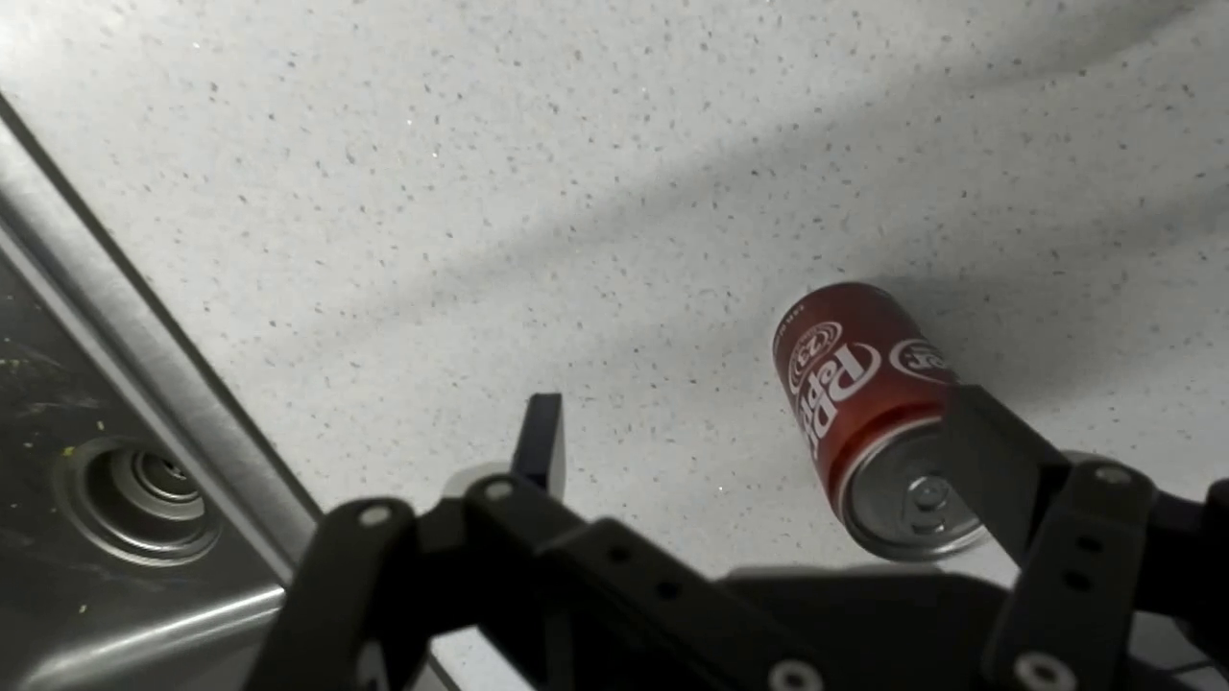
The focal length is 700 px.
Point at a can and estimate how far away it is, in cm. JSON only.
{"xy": [868, 377], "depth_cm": 22.2}
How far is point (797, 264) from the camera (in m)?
0.29
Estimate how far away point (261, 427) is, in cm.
32.1
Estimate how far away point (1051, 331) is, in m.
0.30
